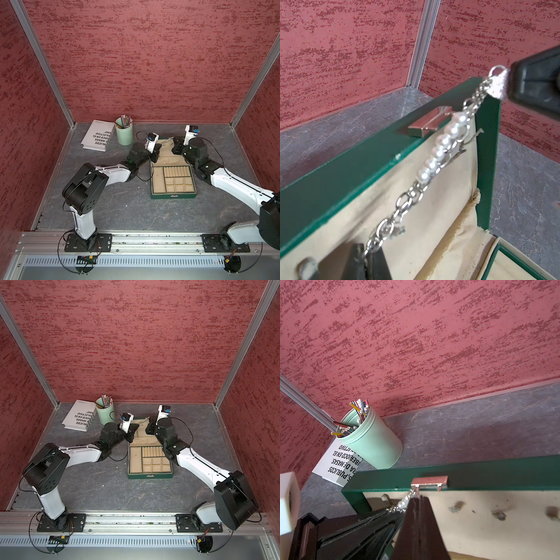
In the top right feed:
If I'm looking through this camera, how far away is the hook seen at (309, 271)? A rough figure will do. about 7 centimeters
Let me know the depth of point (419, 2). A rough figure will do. about 59 centimeters
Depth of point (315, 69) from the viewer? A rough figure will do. about 40 centimeters
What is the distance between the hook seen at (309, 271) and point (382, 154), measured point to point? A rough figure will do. about 5 centimeters
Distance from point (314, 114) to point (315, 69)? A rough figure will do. about 11 centimeters
